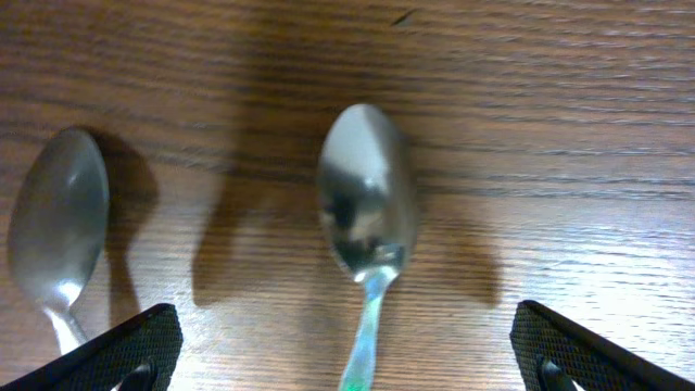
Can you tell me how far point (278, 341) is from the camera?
10.8cm

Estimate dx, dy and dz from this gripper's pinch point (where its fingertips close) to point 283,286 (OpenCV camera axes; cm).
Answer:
(-1.8, -0.8, 0.7)

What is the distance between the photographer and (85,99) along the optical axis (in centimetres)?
8.7

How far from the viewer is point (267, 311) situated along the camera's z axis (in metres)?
0.104

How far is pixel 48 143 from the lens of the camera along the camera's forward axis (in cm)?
8.9

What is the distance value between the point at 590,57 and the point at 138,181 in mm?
117

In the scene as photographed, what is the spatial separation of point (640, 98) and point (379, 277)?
77mm

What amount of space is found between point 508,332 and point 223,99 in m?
0.104

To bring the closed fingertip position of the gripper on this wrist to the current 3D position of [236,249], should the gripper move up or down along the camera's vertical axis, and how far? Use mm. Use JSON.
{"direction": "up", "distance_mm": 19}

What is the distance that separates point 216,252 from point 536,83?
3.71 inches

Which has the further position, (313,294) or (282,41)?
(313,294)

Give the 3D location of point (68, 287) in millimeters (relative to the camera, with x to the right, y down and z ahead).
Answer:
(-69, 22, 85)

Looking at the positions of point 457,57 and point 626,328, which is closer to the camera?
point 457,57

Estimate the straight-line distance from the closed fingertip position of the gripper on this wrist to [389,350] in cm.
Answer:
2.3

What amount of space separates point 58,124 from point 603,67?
136 millimetres

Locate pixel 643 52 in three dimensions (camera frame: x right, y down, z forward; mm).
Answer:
(69, -34, 82)

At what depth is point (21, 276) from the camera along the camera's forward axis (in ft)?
0.283

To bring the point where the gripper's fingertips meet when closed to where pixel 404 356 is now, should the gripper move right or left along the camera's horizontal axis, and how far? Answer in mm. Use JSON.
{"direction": "right", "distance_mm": 18}

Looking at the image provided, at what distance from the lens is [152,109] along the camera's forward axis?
0.088m

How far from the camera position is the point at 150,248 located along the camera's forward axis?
0.099m

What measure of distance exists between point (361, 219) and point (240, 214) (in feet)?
0.115

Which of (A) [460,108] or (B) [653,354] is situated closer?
(A) [460,108]

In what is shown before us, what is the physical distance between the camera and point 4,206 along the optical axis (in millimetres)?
96

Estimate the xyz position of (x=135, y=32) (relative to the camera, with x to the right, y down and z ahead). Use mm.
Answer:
(-51, -39, 82)

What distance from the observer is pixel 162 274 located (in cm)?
10.1
